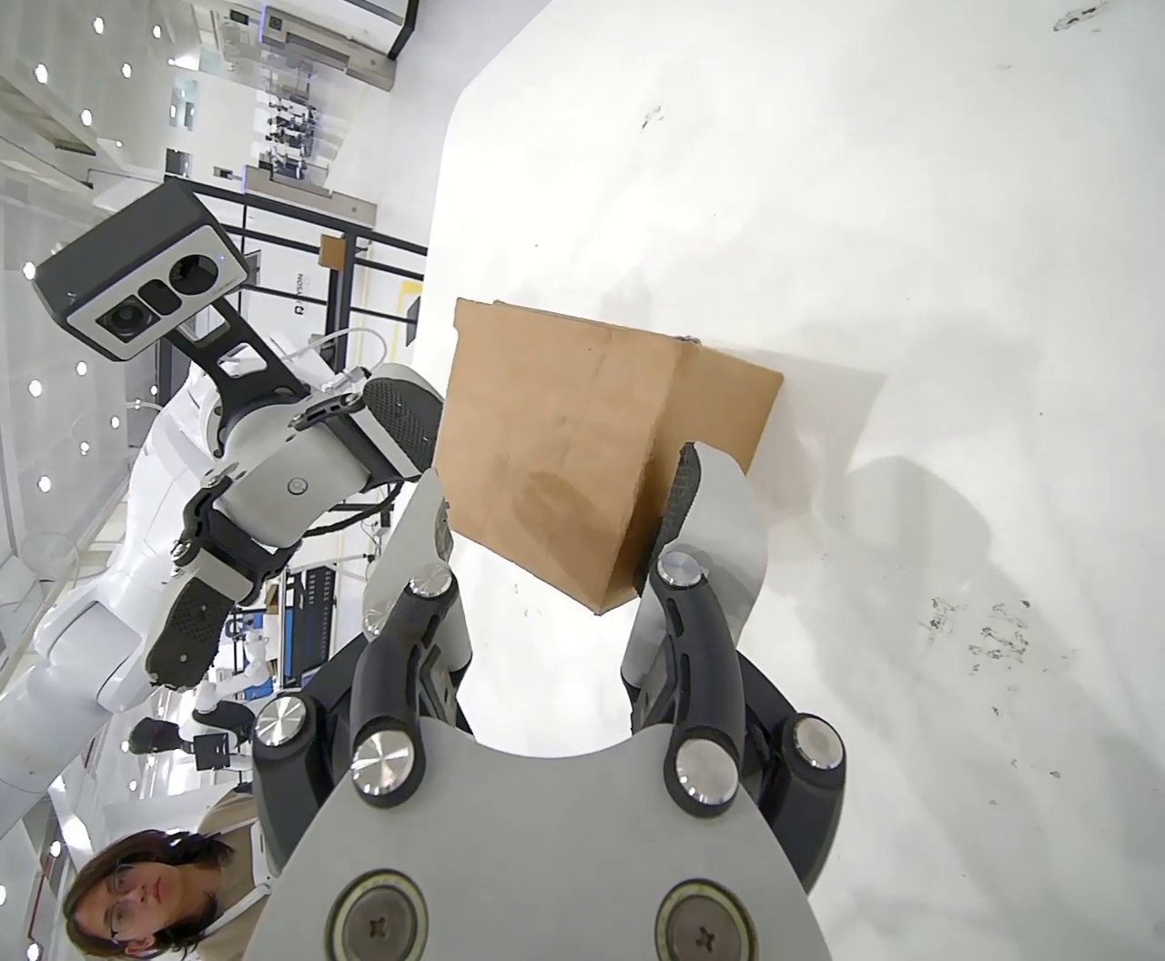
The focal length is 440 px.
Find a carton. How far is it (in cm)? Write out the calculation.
Pixel: (555, 440)
Endpoints: (567, 594), (622, 327)
Size in pixels = sqrt((622 - 567)**2 + (594 - 327)**2) = 273 px
Physical size ~ 8.0 cm
Depth = focal length * physical size / size in pixels = 440 * 8.0 / 273 = 12.9 cm
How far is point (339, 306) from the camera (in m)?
1.247
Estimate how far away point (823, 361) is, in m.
0.147
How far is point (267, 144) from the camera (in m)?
3.664
